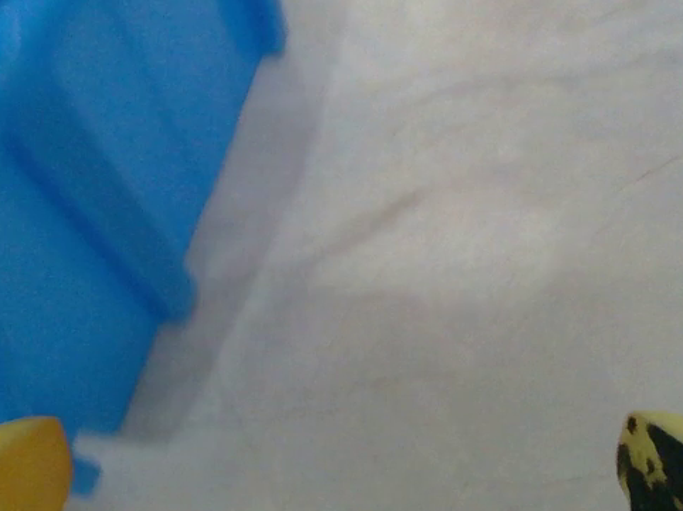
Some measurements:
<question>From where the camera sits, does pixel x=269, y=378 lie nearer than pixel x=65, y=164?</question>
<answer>no</answer>
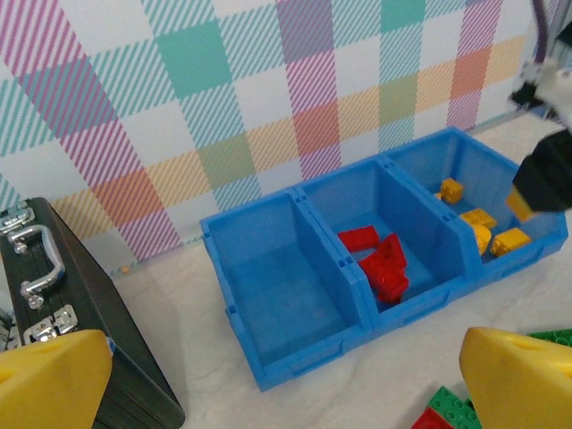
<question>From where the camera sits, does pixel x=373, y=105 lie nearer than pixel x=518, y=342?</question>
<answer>no</answer>
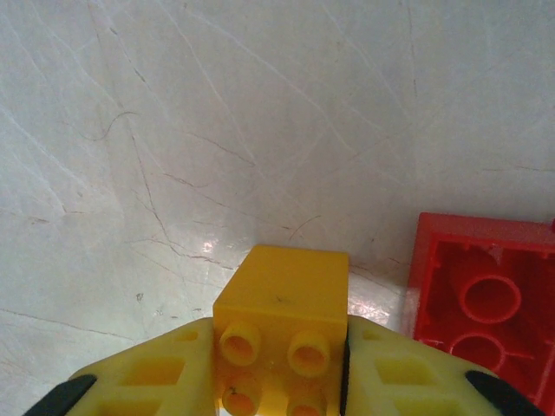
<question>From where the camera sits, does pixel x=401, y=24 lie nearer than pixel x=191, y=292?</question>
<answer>yes</answer>
